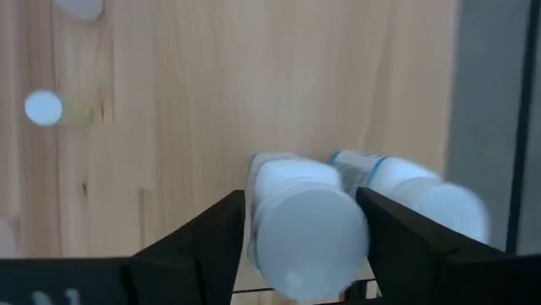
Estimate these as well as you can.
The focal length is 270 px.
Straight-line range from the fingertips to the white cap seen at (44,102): 228 mm.
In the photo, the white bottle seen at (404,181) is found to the right of the gripper.
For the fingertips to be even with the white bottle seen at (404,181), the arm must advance 7 mm.
